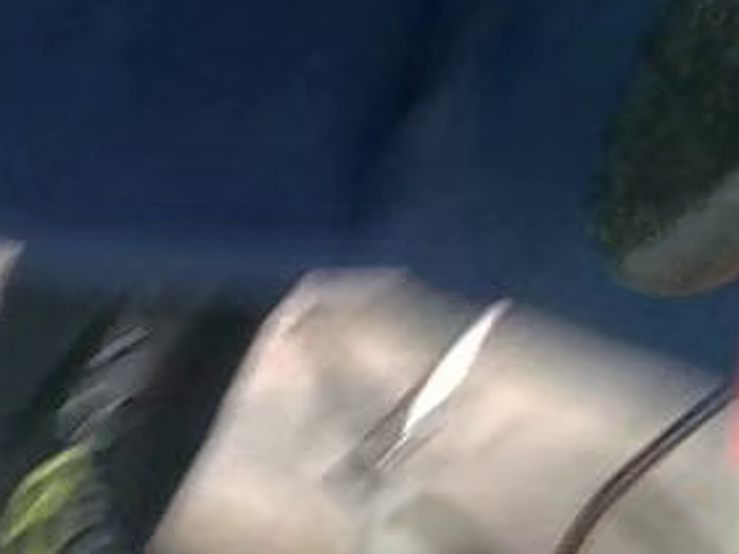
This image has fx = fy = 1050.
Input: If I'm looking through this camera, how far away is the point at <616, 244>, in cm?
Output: 9.8
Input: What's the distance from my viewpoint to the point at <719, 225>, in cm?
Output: 8.6
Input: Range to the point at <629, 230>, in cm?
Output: 9.5
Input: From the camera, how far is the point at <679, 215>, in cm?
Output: 8.7
